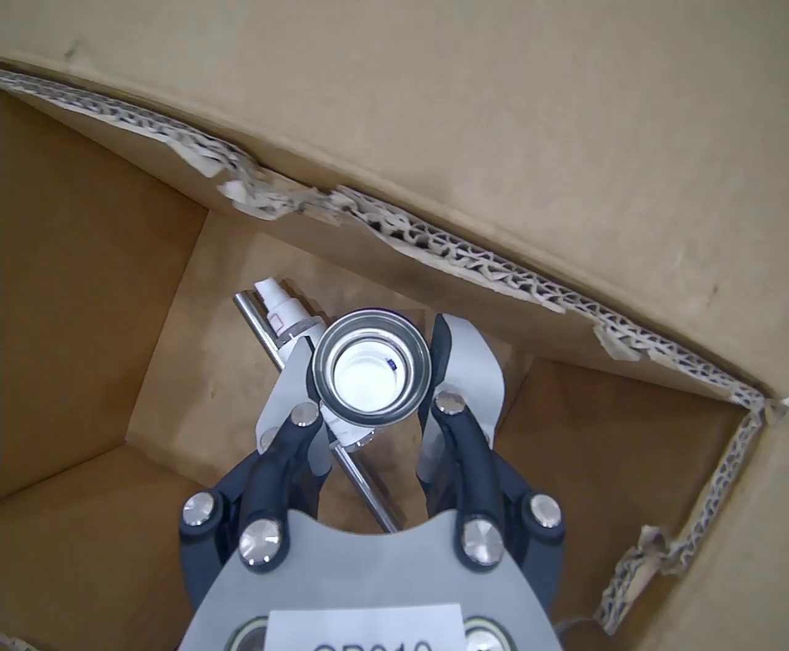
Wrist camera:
Pushing the round can at (371, 360) to the metal rod at (368, 491) moves it, in depth from the camera, farther
The round can at (371, 360) is the target; the vertical direction the metal rod at (368, 491) needs to travel in the image is up.
